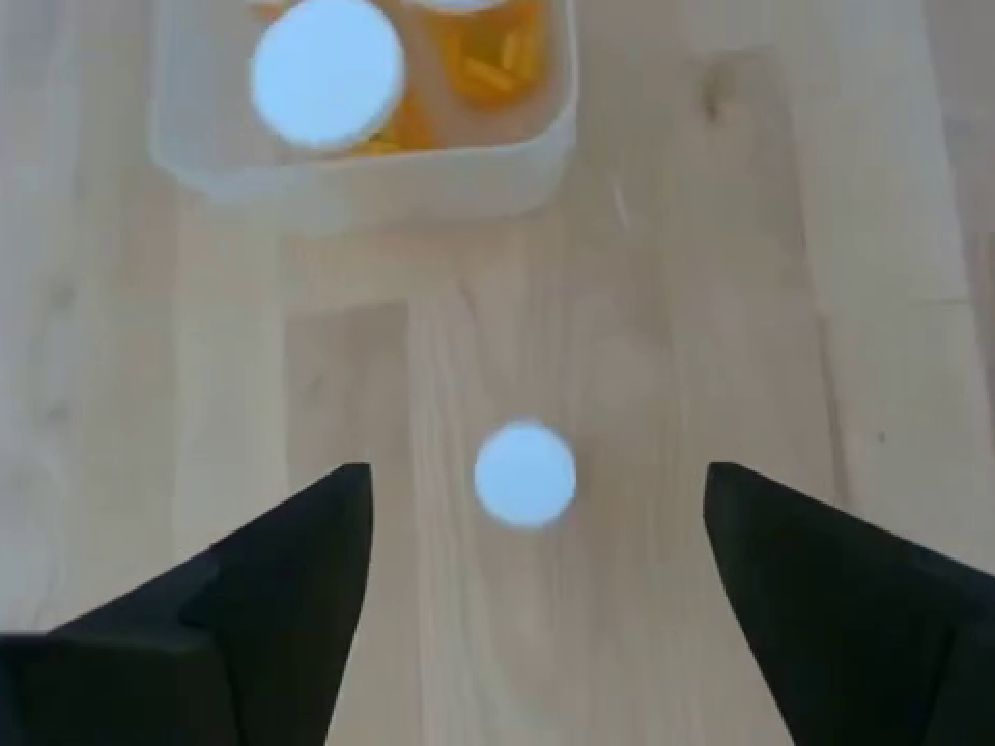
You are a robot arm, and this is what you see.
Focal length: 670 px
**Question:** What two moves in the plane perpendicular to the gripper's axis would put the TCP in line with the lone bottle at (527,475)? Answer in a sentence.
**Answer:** To center the lone bottle at (527,475) on the tool axis, the gripper moves 0.001m to the right and 0.022m down.

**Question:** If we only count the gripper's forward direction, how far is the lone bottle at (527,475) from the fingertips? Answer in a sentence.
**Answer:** Along where the gripper points, the separation between its tips and the lone bottle at (527,475) is 0.049m.

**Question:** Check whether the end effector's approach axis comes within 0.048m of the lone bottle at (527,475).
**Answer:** Yes.

